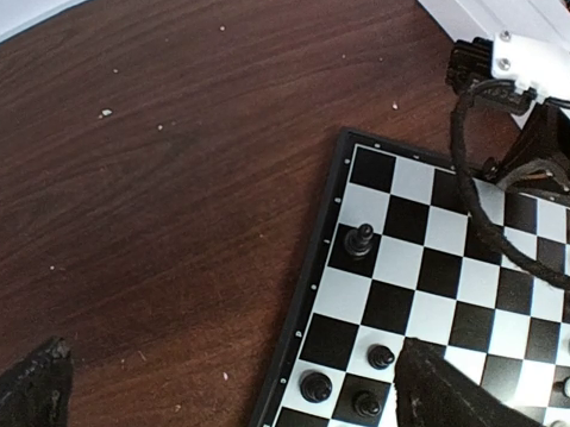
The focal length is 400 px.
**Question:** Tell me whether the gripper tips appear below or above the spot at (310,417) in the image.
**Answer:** above

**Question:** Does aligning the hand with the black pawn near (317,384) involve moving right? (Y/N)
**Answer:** Y

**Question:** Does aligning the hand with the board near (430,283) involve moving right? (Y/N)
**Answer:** Y

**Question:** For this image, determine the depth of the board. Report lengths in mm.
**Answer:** approximately 237 millimeters

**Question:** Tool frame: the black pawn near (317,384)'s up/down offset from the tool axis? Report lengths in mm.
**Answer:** 126 millimeters down

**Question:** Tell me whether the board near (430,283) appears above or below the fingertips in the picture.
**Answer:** above

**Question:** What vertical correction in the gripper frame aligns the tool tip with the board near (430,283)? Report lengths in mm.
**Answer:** 87 millimeters down

